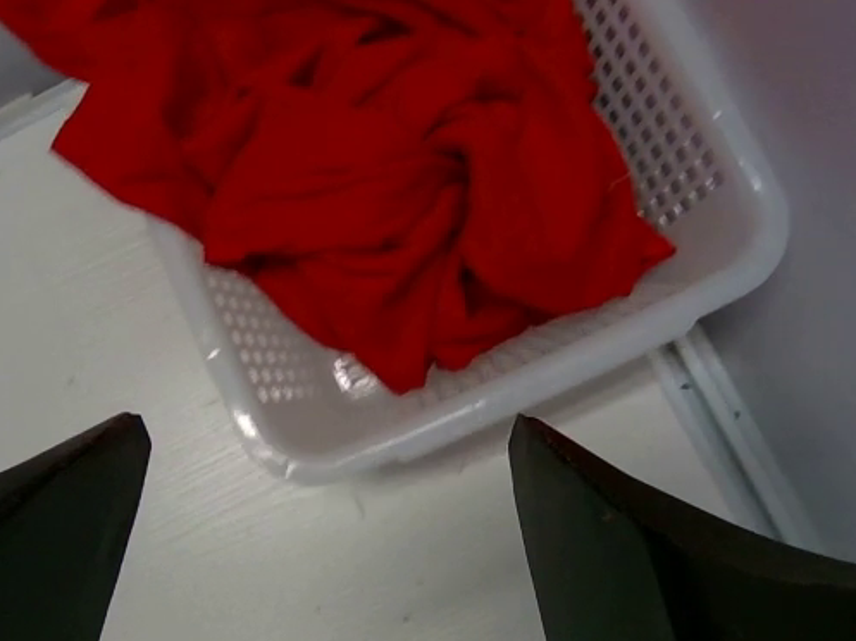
Does the white slotted plastic basket seen at (562, 366) appear on the right-hand side relative to the gripper? Return JSON.

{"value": true}

how far ahead of the gripper tips is the white slotted plastic basket seen at (562, 366) along its axis
I need it in inches. A rough figure will do. Return JSON.

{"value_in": 4}

State whether the crumpled bright red cloth t-shirts seen at (372, 159) appears left or right of the gripper. Return JSON.

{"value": "right"}

